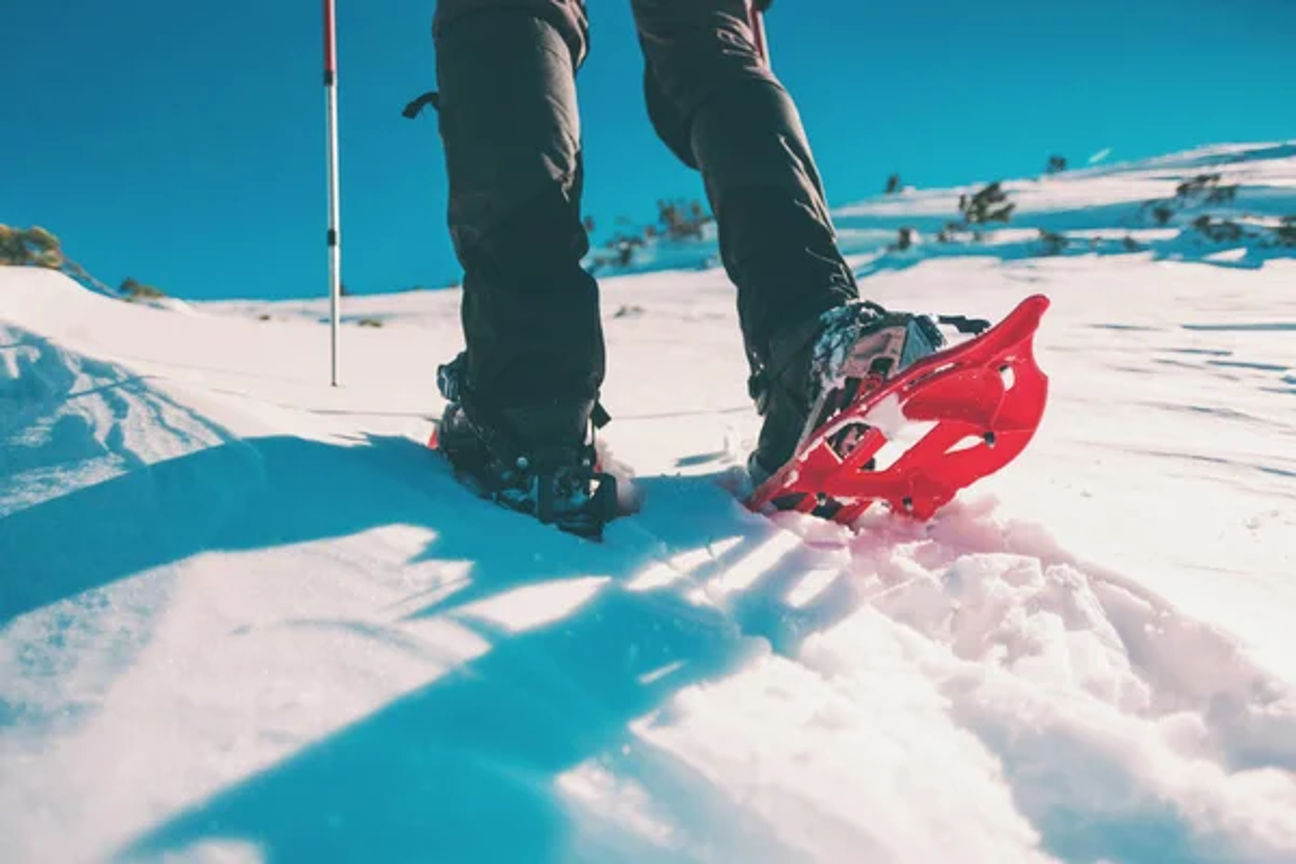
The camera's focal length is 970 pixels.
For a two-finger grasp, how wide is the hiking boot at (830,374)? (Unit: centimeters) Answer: 12.6
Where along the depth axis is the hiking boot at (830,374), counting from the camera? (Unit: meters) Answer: 0.955
